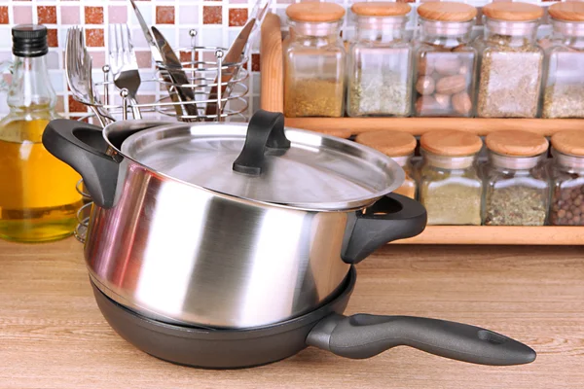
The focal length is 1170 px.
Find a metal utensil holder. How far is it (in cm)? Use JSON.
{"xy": [167, 104], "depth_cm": 108.6}
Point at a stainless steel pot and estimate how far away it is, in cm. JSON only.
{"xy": [230, 216], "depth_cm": 84.6}
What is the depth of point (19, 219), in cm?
112.2
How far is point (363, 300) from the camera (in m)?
1.042
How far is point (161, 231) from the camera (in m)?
0.856
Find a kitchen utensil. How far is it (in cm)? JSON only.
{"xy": [314, 333], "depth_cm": 90.1}
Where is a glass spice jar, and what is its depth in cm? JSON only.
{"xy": [451, 177], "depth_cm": 110.9}
